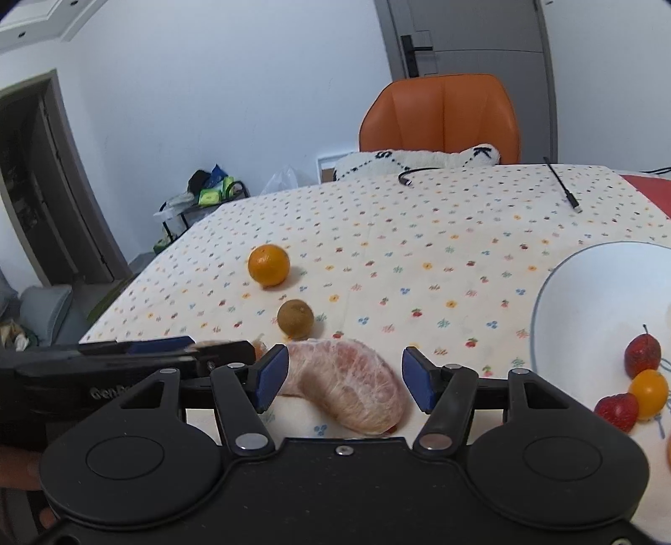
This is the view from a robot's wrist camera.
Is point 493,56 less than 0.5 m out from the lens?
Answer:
No.
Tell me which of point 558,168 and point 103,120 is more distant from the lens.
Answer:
point 103,120
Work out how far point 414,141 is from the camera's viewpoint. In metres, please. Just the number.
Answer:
0.842
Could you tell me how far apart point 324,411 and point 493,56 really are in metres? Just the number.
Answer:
1.721
